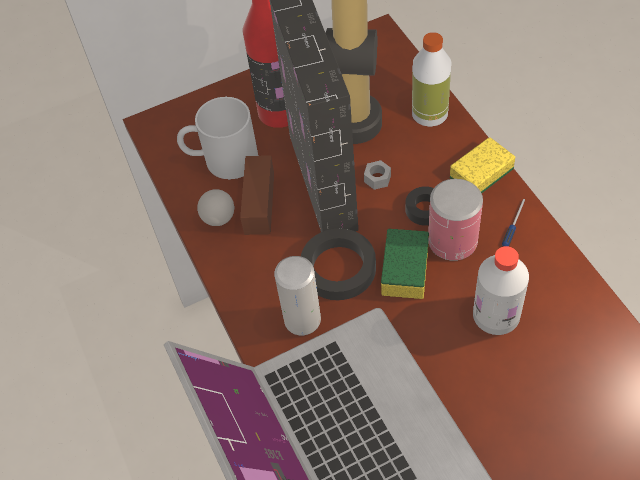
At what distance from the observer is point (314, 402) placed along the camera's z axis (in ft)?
4.023

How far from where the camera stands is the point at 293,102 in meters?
1.308

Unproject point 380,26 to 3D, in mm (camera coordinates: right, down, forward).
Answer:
(110, -387, 1647)

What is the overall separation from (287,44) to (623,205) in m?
1.463

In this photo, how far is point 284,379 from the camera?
1.250m

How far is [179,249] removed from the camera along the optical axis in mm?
2122

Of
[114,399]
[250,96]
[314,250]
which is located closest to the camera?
[314,250]

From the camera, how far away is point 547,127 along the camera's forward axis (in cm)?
256.2

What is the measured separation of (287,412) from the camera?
1221 millimetres

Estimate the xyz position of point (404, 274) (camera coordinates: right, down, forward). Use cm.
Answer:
(12.1, 4.9, 130.0)

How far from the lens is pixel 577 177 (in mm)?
2456

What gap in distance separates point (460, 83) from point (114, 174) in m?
1.040

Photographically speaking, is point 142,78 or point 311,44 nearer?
point 311,44

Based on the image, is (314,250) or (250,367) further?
(314,250)

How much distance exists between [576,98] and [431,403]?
1.644 meters

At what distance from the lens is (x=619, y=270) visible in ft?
7.490

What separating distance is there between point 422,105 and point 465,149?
100mm
